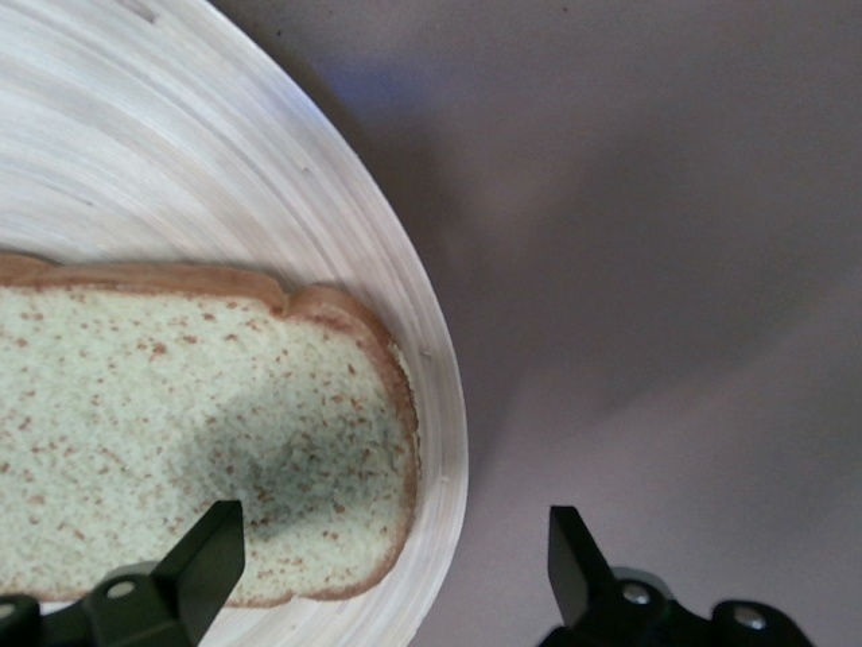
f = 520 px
the plate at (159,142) or the bread slice closer to end-of-arm tool = bread slice
